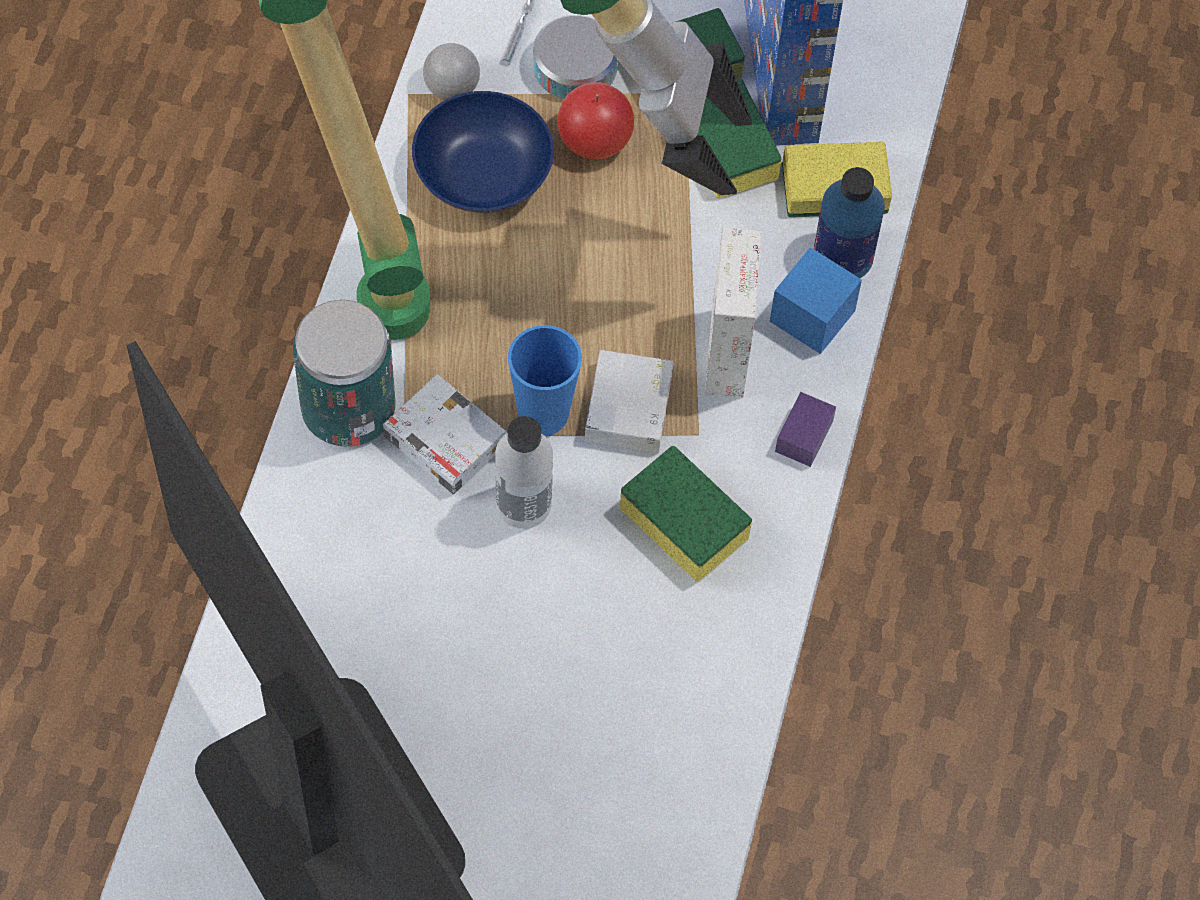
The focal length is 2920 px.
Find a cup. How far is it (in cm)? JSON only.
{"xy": [545, 375], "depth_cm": 272.8}
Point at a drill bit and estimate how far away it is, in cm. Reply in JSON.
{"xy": [517, 34], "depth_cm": 293.3}
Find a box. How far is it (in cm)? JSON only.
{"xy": [733, 312], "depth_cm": 262.7}
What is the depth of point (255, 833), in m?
2.540
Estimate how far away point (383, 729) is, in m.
2.588
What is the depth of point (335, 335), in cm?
262.7
